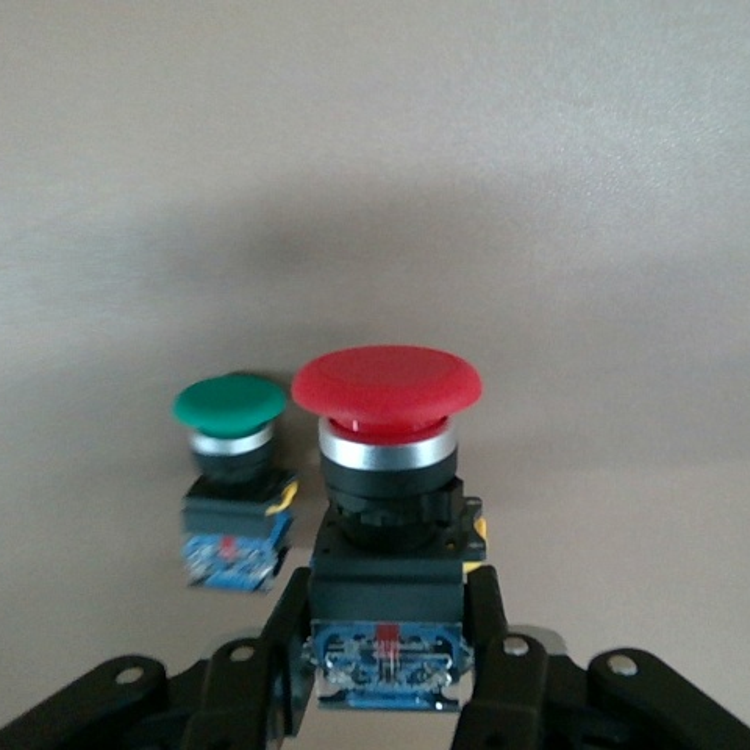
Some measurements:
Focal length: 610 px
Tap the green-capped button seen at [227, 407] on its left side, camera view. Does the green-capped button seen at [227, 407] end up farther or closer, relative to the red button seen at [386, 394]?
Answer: closer
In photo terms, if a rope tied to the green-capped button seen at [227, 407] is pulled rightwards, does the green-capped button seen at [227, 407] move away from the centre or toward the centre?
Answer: toward the centre
